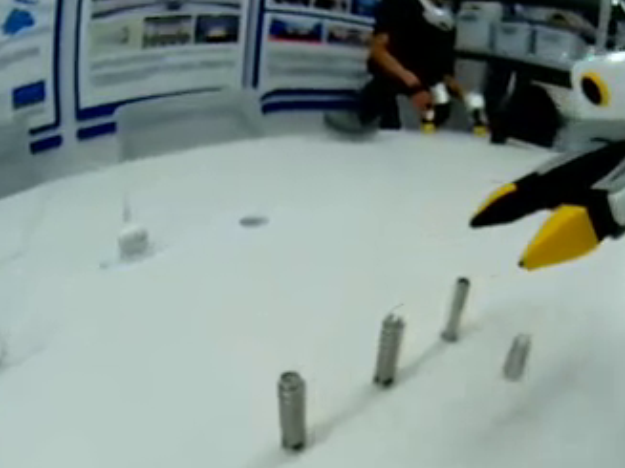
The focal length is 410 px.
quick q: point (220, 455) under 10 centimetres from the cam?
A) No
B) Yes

A

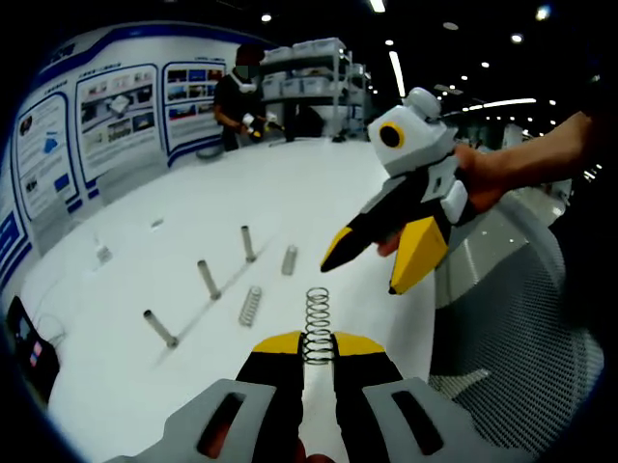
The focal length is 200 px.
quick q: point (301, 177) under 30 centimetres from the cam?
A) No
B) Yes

A

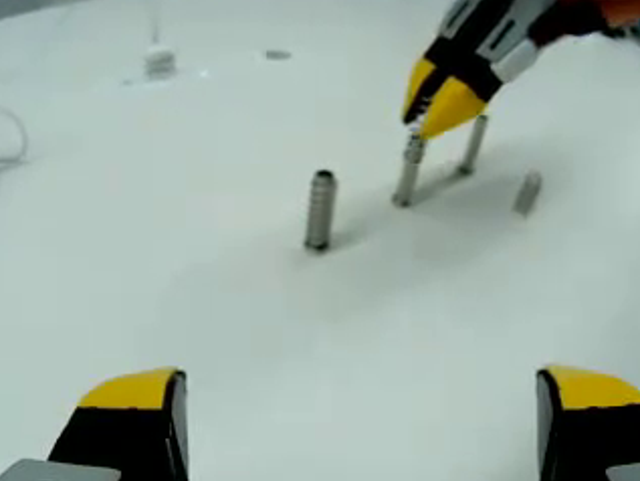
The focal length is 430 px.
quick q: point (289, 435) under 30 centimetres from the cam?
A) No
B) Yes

B

